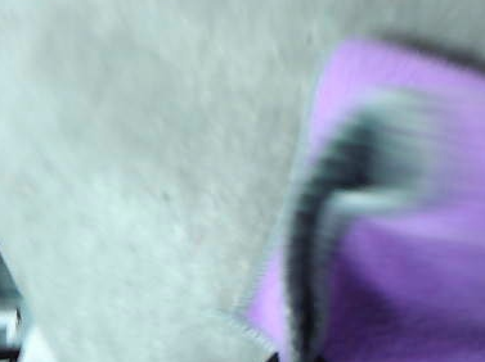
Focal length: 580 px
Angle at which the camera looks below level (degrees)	37
